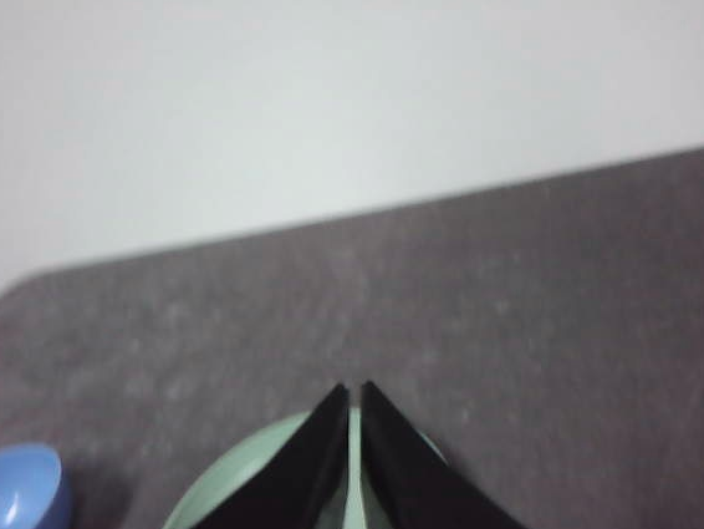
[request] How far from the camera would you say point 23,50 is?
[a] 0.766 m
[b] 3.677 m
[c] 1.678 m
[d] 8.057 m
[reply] a
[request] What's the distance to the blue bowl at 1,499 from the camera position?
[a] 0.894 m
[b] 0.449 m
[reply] b
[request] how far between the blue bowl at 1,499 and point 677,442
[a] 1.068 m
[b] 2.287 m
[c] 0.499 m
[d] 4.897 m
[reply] c
